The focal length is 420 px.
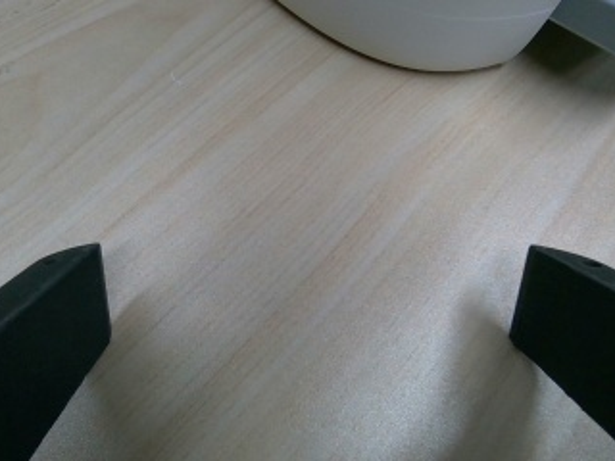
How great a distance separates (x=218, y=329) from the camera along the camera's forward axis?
0.318ft

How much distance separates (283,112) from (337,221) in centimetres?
4.0

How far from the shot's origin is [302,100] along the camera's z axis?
0.130 m

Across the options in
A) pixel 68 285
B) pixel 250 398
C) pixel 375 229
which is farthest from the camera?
pixel 375 229

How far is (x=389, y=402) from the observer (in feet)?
0.305

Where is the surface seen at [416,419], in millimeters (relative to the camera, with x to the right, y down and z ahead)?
(23, 41, 92)

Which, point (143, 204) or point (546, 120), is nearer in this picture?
point (143, 204)

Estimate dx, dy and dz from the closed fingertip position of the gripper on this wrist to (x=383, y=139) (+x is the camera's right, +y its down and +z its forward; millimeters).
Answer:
(22, -34, 11)

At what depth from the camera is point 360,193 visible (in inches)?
4.58

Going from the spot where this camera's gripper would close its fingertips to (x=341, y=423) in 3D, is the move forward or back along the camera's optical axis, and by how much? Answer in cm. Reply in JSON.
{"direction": "back", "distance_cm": 2.4}

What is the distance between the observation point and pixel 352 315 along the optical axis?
0.331ft

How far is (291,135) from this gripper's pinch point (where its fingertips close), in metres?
0.037

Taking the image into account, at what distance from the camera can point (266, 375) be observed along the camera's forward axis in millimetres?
93

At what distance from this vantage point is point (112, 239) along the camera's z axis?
0.105 m

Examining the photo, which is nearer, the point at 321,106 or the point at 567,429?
the point at 567,429

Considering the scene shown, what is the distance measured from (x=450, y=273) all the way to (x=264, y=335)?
49 millimetres

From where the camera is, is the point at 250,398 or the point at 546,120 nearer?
the point at 250,398

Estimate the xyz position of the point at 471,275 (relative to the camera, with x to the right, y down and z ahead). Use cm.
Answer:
(4.1, 1.1, 10.8)

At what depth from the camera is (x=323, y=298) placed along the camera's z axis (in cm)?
10.2

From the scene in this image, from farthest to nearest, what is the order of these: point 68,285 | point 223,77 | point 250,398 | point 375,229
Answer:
point 223,77 > point 375,229 > point 250,398 > point 68,285

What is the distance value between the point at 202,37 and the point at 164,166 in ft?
0.176

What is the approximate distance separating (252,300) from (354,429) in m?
0.036

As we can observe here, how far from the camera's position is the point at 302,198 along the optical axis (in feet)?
0.375

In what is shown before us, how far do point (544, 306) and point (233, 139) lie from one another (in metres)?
0.088

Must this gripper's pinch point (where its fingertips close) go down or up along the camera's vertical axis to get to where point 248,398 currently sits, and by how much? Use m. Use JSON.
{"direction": "down", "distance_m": 0.030}

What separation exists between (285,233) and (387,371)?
41mm

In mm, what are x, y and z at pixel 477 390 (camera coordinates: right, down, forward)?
(38, 36, 96)
